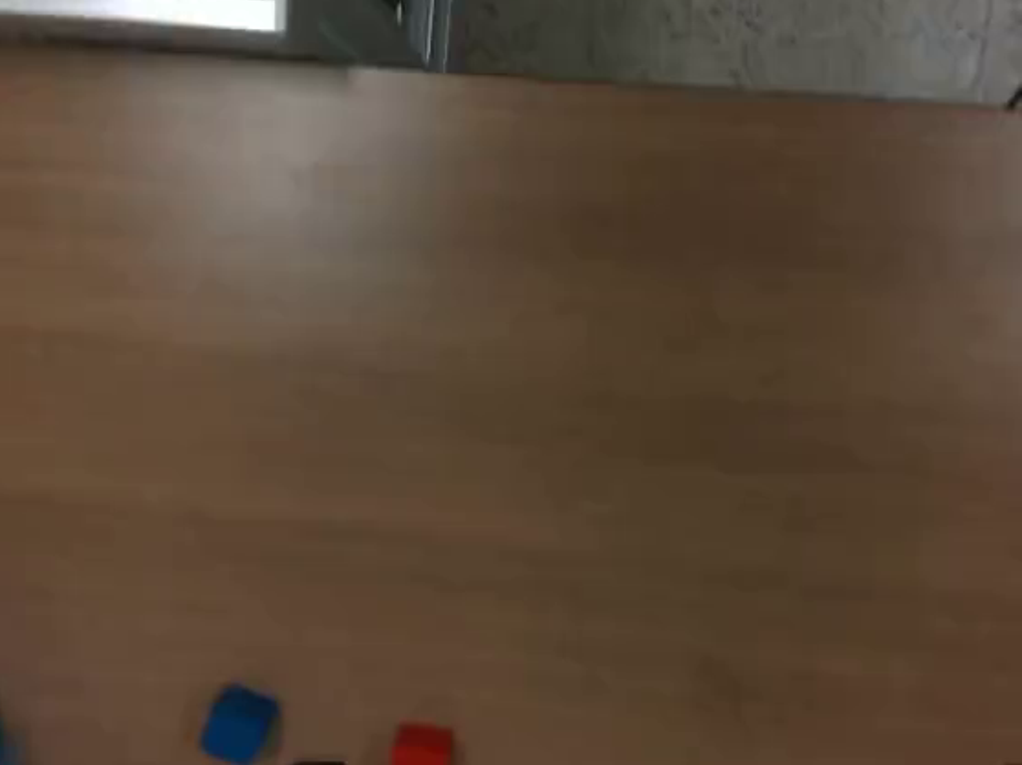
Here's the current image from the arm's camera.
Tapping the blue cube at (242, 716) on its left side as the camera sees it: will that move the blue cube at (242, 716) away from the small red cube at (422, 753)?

no

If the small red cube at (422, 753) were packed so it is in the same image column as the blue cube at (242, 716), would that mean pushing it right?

no

